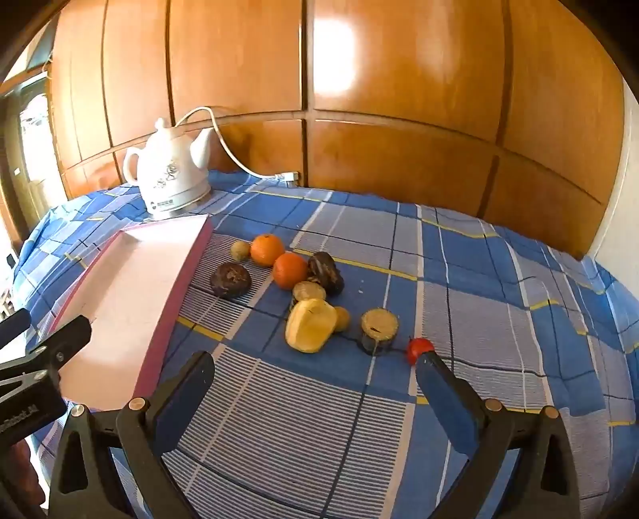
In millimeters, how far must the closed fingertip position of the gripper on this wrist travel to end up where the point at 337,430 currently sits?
83

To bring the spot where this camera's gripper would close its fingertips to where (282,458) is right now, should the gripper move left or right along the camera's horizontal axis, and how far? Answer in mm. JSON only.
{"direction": "left", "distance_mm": 24}

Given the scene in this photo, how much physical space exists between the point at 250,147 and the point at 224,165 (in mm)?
96

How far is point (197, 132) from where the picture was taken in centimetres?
48.2

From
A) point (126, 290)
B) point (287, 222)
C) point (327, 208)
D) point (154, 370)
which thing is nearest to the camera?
point (154, 370)

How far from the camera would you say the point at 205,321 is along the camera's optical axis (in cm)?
23.0

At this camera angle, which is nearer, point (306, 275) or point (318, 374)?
point (318, 374)

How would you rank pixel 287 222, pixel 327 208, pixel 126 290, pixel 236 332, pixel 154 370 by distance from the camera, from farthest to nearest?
1. pixel 327 208
2. pixel 287 222
3. pixel 126 290
4. pixel 236 332
5. pixel 154 370

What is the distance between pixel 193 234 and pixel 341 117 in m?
0.35

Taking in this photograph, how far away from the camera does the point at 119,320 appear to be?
0.713ft

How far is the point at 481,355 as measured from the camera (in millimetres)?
200

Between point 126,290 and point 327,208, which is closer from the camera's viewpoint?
point 126,290

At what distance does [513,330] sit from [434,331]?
11.7 cm

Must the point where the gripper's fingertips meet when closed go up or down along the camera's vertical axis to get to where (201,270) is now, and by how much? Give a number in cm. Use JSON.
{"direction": "up", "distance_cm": 4.7}

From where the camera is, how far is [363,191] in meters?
0.49

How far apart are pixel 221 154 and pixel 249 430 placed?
1.924 ft

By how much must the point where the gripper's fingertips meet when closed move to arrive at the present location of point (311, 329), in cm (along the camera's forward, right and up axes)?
(7.4, -0.4, -0.6)

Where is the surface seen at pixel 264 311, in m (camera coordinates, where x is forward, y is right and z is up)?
(0.246, -0.051, -0.033)

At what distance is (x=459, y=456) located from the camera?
0.13 metres

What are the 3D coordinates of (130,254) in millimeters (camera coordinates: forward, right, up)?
(315, -298, 40)

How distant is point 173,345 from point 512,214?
62.9 centimetres

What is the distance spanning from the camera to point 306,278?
0.845 ft

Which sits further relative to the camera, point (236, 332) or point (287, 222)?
point (287, 222)

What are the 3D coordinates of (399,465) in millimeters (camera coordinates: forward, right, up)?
(132, 62, -135)

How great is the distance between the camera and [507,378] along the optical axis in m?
0.17

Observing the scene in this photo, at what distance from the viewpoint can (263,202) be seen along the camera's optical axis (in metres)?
0.43

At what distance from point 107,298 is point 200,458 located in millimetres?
250
